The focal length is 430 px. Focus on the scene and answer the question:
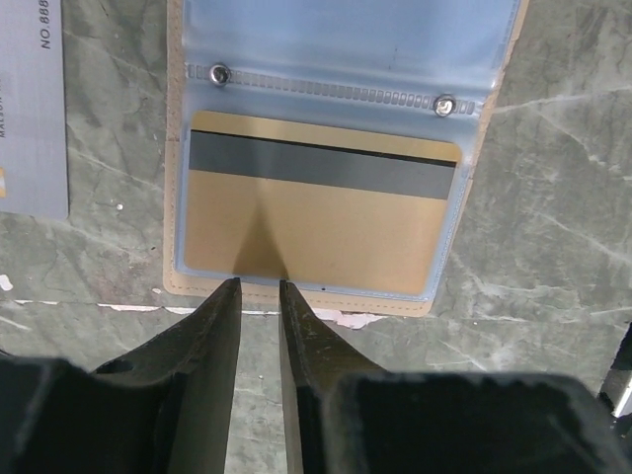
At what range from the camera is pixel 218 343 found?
0.311 feet

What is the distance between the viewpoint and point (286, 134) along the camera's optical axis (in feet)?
0.442

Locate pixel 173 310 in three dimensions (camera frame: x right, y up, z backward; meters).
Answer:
(-0.058, -0.030, -0.168)

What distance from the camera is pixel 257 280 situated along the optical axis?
0.503ft

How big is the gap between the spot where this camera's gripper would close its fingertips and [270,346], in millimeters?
41

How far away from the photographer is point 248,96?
13.4cm

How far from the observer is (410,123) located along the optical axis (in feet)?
0.458

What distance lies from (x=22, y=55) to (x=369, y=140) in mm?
113

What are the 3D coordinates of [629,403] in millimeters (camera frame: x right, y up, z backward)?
(141, -75, -204)

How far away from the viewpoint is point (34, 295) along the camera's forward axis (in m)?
0.161

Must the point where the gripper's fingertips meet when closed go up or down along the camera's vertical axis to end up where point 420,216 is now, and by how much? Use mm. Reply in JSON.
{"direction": "up", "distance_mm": 25}

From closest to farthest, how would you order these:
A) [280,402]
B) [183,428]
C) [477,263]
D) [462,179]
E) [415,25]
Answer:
[183,428] < [415,25] < [462,179] < [477,263] < [280,402]

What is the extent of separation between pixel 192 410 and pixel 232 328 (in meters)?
0.055

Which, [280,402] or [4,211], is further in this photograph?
[280,402]

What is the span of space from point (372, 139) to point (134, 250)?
9.6cm

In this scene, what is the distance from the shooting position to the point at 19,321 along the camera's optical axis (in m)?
0.165

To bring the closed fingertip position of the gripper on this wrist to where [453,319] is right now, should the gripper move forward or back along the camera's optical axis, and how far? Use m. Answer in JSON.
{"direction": "forward", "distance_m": 0.031}

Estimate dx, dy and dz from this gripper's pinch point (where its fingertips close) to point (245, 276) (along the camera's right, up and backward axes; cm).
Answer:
(-0.6, 0.4, -0.4)

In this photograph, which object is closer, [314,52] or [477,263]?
[314,52]

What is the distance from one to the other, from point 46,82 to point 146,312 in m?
0.091

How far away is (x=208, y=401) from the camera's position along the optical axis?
0.272 ft

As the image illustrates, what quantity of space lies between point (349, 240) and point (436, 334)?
0.064 metres

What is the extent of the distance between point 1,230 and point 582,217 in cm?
21.6

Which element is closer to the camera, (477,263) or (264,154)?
(264,154)

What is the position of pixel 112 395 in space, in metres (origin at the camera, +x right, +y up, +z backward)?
(-0.020, -0.016, -0.040)

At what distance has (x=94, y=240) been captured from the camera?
0.153 meters

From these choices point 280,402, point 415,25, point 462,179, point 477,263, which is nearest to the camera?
point 415,25
